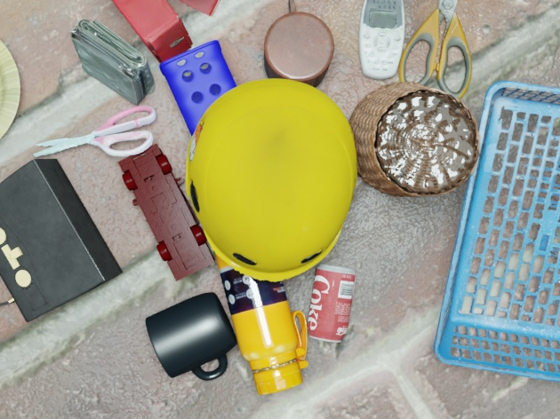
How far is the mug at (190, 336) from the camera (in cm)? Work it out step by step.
Edge pixels: (177, 303), (212, 379)
Physical span across the line of sight: about 10.9 cm
Apparent span = sqrt((212 - 177)^2 + (379 - 303)^2) = 84 px
Focal length: about 820 px
Depth = focal length * physical span / apparent span = 820 * 10.9 / 84 = 106.4 cm
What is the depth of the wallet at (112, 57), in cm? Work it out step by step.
Edge pixels: (71, 31), (153, 90)
Physical span across the line of sight: about 12.7 cm
Apparent span = sqrt((153 - 71)^2 + (90 - 31)^2) = 101 px
Depth = focal length * physical span / apparent span = 820 * 12.7 / 101 = 103.1 cm
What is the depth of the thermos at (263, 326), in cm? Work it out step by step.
Edge pixels: (218, 259), (259, 394)
Physical span across the line of sight: about 18.2 cm
Apparent span = sqrt((259 - 218)^2 + (394 - 259)^2) = 141 px
Depth = focal length * physical span / apparent span = 820 * 18.2 / 141 = 105.8 cm
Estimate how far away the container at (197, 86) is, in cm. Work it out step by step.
Edge pixels: (160, 63), (193, 133)
Physical span across the line of sight: about 10.1 cm
Apparent span = sqrt((193 - 160)^2 + (133 - 63)^2) = 77 px
Depth = focal length * physical span / apparent span = 820 * 10.1 / 77 = 107.6 cm
